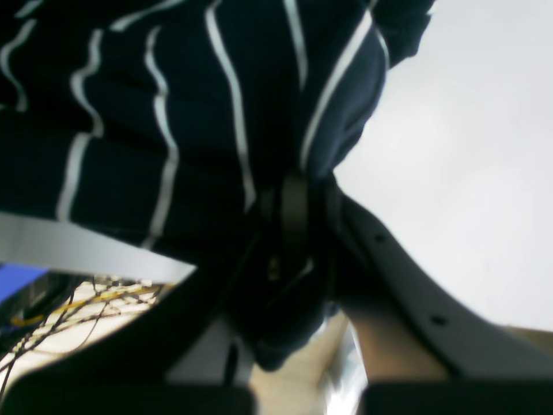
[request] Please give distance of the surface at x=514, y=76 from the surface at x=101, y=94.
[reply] 0.200 m
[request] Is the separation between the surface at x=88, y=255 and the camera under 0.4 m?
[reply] yes
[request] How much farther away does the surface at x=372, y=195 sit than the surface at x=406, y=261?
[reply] 0.103 m
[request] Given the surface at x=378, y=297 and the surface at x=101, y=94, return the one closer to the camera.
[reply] the surface at x=378, y=297
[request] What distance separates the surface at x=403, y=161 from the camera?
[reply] 0.169 m
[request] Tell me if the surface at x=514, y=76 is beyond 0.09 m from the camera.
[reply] yes
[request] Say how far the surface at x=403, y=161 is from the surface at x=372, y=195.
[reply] 0.025 m
